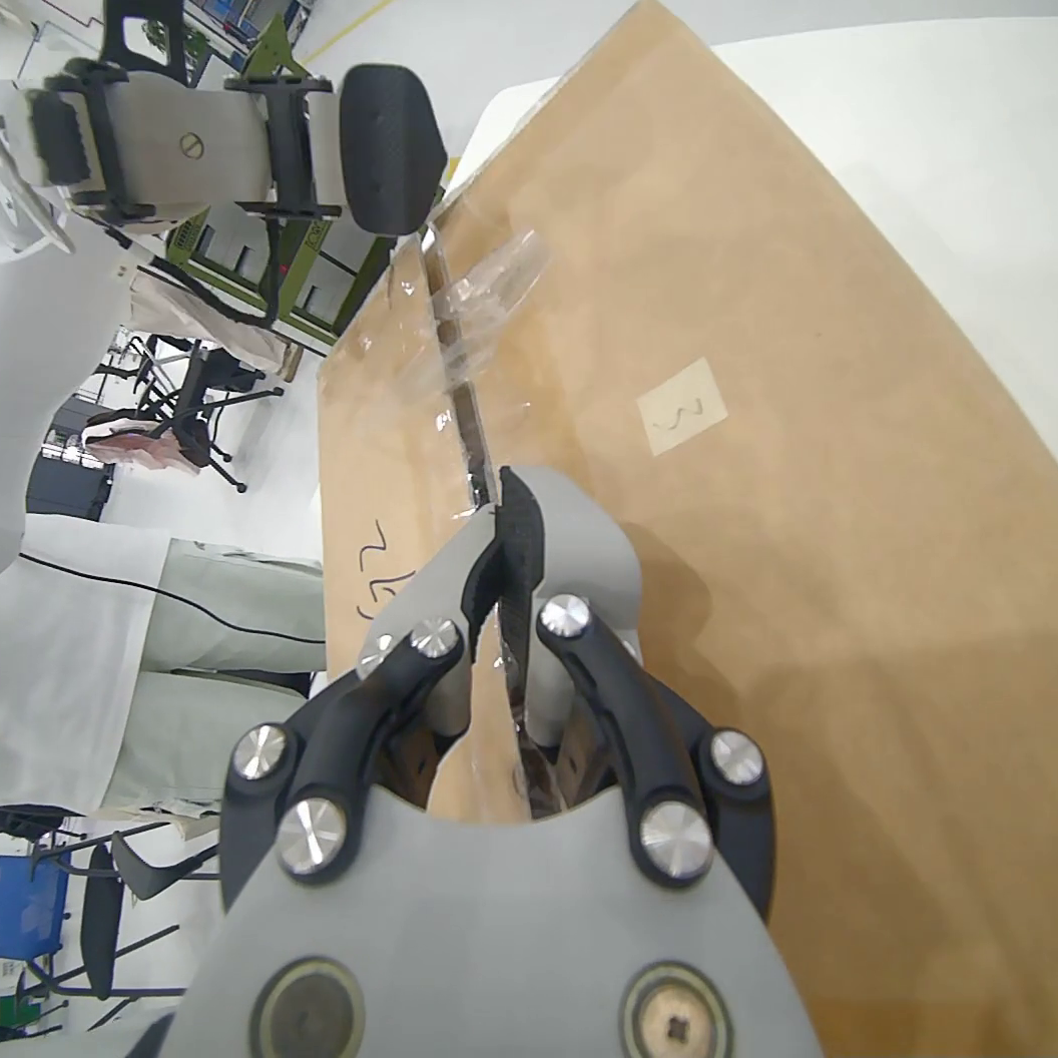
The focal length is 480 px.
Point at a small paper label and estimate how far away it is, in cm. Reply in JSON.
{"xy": [678, 409], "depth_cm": 11.9}
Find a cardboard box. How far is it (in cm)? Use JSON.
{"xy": [879, 582], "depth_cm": 8.4}
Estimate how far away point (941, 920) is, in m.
0.067
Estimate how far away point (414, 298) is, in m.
0.220
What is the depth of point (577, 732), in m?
0.080
